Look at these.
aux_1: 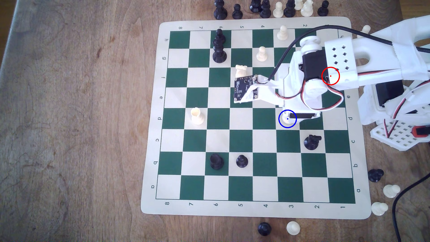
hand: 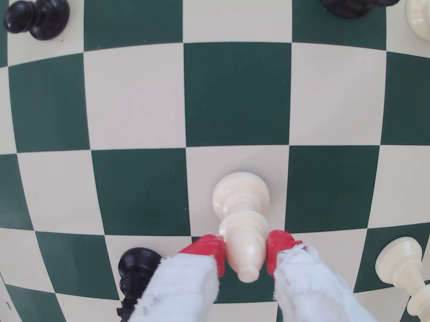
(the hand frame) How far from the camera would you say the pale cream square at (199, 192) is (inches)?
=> 5.5
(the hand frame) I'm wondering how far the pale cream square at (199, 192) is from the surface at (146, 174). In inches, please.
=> 0.8
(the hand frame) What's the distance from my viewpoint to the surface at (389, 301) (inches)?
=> 6.3
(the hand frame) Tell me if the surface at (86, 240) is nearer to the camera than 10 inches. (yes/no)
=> Yes.
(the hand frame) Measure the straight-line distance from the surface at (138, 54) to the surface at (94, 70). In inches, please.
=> 0.7
